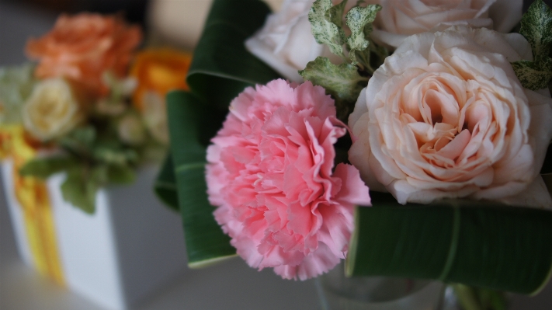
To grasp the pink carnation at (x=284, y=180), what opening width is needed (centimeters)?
Roughly 6.7 cm.
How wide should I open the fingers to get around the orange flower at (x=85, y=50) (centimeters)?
Roughly 6.0 cm.
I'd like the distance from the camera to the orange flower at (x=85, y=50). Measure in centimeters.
Roughly 39.2 cm.
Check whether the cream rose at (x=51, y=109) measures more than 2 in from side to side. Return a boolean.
False
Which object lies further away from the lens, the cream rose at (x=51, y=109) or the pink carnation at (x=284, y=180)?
The cream rose.
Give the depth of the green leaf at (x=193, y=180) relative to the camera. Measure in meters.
Roughly 0.314 m.
